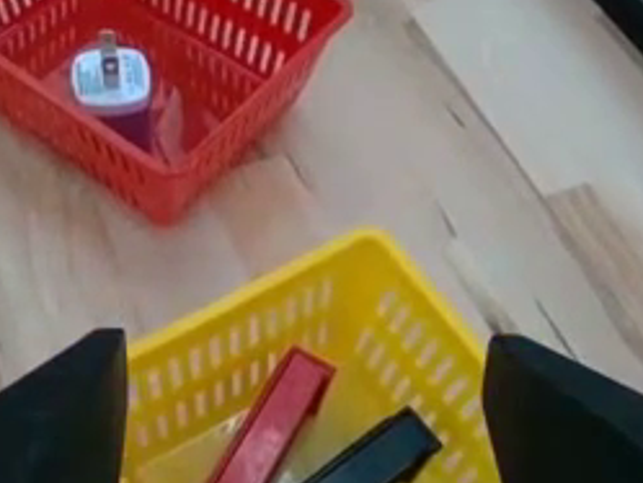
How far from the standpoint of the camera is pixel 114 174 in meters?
0.311

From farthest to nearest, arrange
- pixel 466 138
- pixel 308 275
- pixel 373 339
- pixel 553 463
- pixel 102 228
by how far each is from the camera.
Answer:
pixel 466 138
pixel 102 228
pixel 373 339
pixel 308 275
pixel 553 463

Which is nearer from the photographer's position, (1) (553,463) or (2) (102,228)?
(1) (553,463)

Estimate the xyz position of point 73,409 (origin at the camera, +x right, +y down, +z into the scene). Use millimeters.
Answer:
(-24, 16, 80)

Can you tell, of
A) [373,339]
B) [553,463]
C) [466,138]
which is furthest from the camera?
[466,138]

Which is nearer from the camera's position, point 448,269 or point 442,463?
point 442,463

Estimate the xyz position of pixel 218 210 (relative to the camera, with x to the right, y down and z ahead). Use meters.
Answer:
(-0.043, -0.013, 0.337)

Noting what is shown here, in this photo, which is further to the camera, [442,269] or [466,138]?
[466,138]

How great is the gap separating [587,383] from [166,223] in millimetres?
248

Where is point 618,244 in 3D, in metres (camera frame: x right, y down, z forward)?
(0.121, 0.001, 0.359)

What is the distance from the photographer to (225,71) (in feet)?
1.228

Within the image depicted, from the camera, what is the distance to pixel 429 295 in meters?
0.264

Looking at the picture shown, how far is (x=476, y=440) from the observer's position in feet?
0.878

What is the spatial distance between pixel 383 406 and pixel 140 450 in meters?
0.086

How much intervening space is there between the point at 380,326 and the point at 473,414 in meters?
0.043

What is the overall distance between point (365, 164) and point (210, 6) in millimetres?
99

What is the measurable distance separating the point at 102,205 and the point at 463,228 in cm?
14.8

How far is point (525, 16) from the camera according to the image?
428mm

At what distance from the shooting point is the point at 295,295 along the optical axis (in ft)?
0.888

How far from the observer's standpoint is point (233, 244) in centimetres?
33.0

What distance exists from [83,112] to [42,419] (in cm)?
22.8

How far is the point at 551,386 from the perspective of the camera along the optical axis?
92 millimetres

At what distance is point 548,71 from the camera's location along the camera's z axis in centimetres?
41.0
